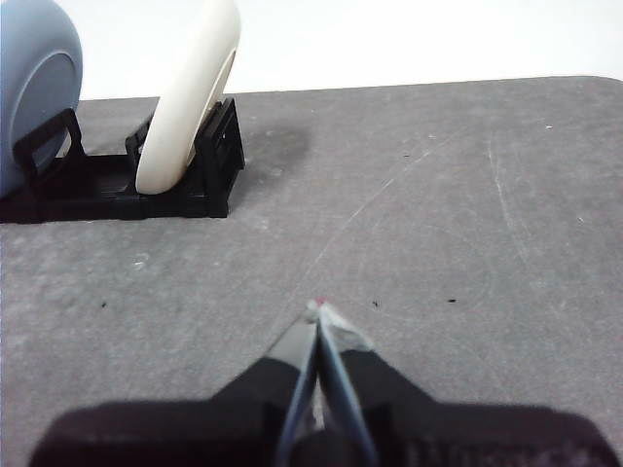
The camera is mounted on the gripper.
how far the point at (x=548, y=260) from the point at (x=472, y=91)
Give it in m. Answer: About 0.426 m
The point at (x=535, y=159) — depth? Give it in m. Answer: About 0.474 m
Which of these is closer to the viewer: the point at (x=257, y=105) or the point at (x=548, y=260)? Answer: The point at (x=548, y=260)
Guess how far the point at (x=472, y=91) is from the lens. Give it in m. Answer: About 0.679 m
Is it the case that the point at (x=81, y=158) is closer to the camera than the point at (x=113, y=297)? Answer: No
